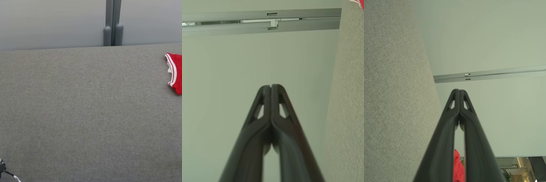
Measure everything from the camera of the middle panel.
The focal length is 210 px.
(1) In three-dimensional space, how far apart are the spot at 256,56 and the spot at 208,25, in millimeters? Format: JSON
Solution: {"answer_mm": 151}
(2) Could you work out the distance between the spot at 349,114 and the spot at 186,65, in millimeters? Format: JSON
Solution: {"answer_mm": 398}
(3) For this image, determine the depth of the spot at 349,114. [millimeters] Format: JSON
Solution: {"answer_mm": 312}
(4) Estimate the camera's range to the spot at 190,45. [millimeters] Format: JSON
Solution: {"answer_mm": 492}
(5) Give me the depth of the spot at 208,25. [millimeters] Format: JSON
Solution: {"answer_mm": 489}
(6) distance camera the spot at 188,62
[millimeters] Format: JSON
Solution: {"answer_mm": 513}
